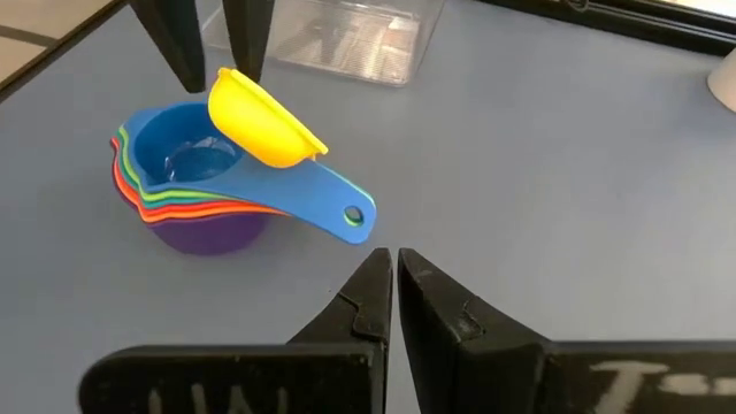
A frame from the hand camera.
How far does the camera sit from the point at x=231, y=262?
About 22.6 centimetres

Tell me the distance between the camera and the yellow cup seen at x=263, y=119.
About 15.4 centimetres

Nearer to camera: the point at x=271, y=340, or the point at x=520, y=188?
The point at x=271, y=340

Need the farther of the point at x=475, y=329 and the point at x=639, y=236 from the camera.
The point at x=639, y=236

